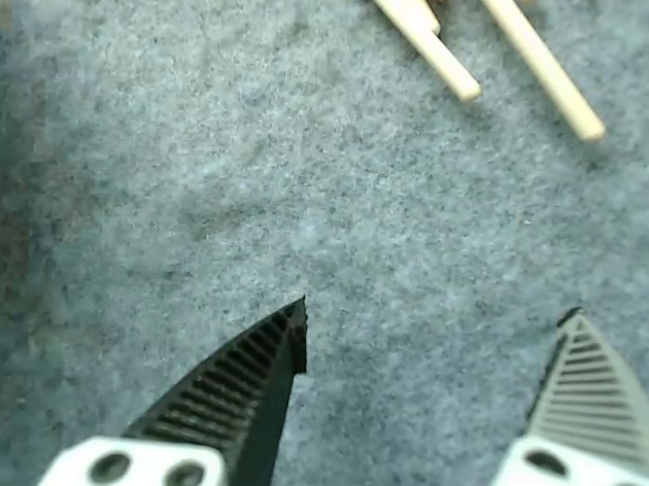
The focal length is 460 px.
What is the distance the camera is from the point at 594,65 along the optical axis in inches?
4.96

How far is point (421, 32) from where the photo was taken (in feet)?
0.426

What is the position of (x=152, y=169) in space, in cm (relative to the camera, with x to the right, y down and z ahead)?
(-5.7, -2.4, 15.5)

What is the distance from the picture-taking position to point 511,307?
0.128 metres

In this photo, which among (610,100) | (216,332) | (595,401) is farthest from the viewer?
(216,332)

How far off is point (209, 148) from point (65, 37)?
0.231 ft

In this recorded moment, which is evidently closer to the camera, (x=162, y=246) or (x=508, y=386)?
(x=508, y=386)

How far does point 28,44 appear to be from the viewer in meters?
0.169

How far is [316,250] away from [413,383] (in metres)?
0.048

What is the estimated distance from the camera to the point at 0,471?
16.2 centimetres

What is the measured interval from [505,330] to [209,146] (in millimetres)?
105

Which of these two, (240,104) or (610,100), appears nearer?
(610,100)

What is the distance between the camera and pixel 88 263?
159 mm

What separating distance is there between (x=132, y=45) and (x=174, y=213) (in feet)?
0.197

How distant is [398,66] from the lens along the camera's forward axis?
138 mm

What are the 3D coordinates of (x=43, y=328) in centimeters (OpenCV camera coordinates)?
(-9.7, 3.0, 16.1)

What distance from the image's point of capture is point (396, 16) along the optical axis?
0.133 meters

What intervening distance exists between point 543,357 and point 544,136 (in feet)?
0.198

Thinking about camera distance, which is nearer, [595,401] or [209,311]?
[595,401]

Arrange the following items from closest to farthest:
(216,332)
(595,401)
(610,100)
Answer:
(595,401)
(610,100)
(216,332)

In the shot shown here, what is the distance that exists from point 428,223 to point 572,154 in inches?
1.66

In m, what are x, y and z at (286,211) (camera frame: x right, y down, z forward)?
(-0.012, -0.010, 0.144)

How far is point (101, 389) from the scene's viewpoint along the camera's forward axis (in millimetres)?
155
